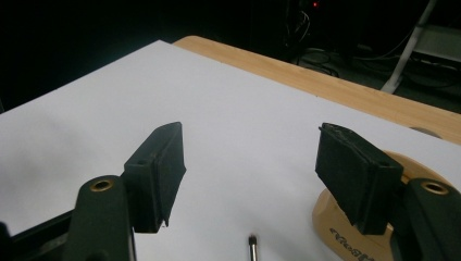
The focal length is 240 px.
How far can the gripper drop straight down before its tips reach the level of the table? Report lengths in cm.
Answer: 14.6
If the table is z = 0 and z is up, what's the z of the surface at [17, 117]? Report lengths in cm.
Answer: 0.0
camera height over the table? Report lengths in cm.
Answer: 22.9
